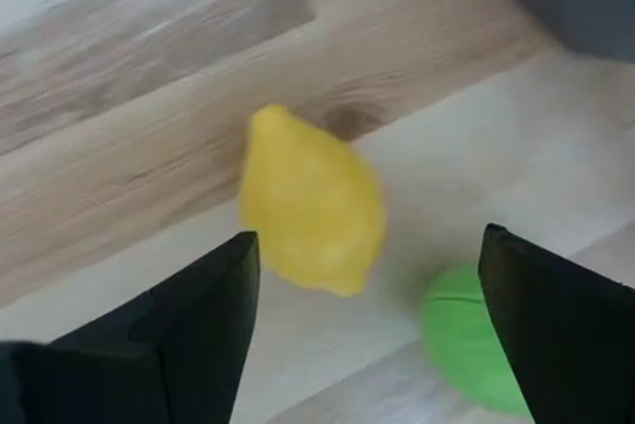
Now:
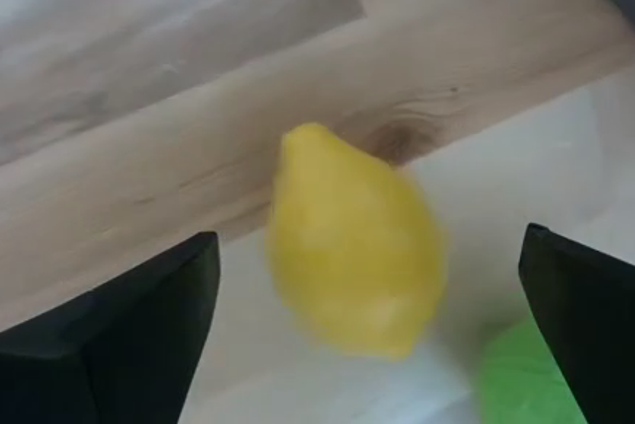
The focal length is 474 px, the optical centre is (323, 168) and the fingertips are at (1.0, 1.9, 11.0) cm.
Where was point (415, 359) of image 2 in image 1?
[363, 295]
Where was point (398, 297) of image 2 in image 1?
[348, 249]
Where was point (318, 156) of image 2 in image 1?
[281, 134]
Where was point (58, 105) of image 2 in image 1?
[65, 98]
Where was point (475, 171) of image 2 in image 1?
[414, 144]
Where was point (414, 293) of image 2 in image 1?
[361, 245]
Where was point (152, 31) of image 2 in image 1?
[142, 35]
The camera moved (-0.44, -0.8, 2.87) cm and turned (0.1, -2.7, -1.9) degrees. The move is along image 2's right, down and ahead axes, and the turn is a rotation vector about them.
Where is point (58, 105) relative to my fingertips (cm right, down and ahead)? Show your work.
Same point in image 1: (65, 98)
Lens distortion: small
Without the rotation = (65, 98) rotated by (-0.1, 2.7, 1.9) degrees = (96, 93)
Parallax in x = 96 - 58 = 38 px
Pixels from centre = 96 - 323 = -227 px
Depth = (focal length * move right - pixels from centre * move ahead) / parallax = (474 * (-0.44) - (-227) * 2.87) / 38 = (-208.56 - (-651.49)) / 38 = 442.93 / 38 = 11.7 cm
Right of the camera = (x - centre x) * depth / focal length = (58 - 323) * 11.7 / 474 = -6.5 cm
Down from the camera = (y - centre y) * depth / focal length = (105 - 168) * 11.7 / 474 = -1.6 cm
Offset = (right, down, depth) - fingertips = (-6.5, -1.6, 11.7) - (1.0, 1.9, 11.0) = (-7.5, -3.5, 0.7) cm
Between the fingers? no
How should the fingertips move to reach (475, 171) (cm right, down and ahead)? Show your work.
Same point in image 1: (414, 144)
Lens distortion: small
Without the rotation = (414, 144) rotated by (-0.1, 2.7, 1.9) degrees = (438, 148)
Parallax in x = 438 - 475 = -37 px
Pixels from centre = 438 - 323 = 115 px
Depth = (focal length * move right - pixels from centre * move ahead) / parallax = (474 * (-0.44) - 115 * 2.87) / (-37) = (-208.56 - 330.05) / (-37) = -538.61 / (-37) = 14.6 cm
Right of the camera = (x - centre x) * depth / focal length = (475 - 323) * 14.6 / 474 = 4.7 cm
Down from the camera = (y - centre y) * depth / focal length = (171 - 168) * 14.6 / 474 = 0.1 cm
Offset = (right, down, depth) - fingertips = (4.7, 0.1, 14.6) - (1.0, 1.9, 11.0) = (3.7, -1.8, 3.6) cm
Between the fingers? no
